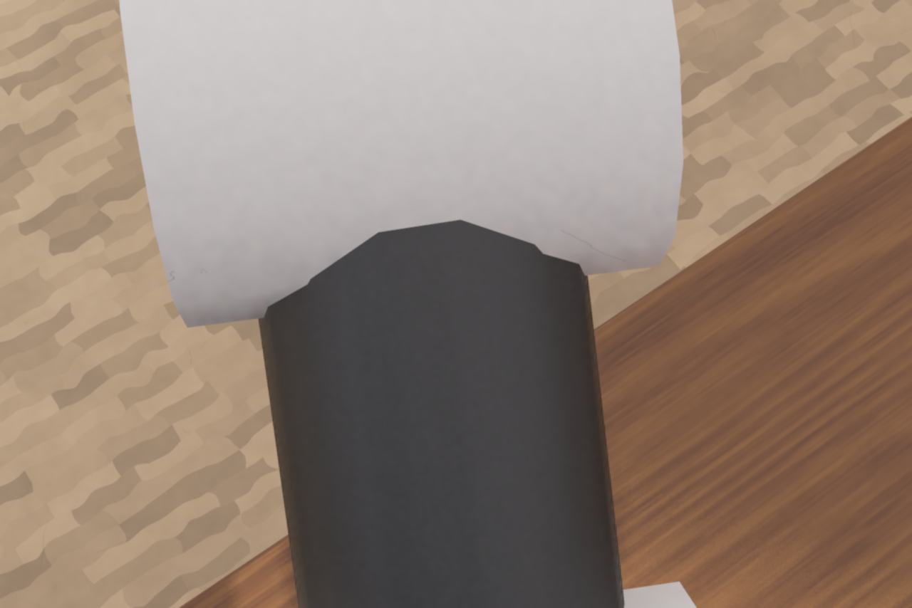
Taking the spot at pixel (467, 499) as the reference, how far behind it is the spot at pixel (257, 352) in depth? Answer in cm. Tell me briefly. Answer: The gap is 113 centimeters.
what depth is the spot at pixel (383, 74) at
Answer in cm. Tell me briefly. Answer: The spot at pixel (383, 74) sits about 24 centimeters away.
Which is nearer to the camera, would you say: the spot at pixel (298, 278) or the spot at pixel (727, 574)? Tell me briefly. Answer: the spot at pixel (298, 278)
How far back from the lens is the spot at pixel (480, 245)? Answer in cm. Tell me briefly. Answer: Maybe 26 centimeters.
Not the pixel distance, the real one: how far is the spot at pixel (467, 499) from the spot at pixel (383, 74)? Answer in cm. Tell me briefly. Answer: The distance is about 7 centimeters.
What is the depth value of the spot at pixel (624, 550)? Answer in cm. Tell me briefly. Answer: 51 centimeters.
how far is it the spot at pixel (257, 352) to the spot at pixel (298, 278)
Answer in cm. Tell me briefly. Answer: I get 114 centimeters.
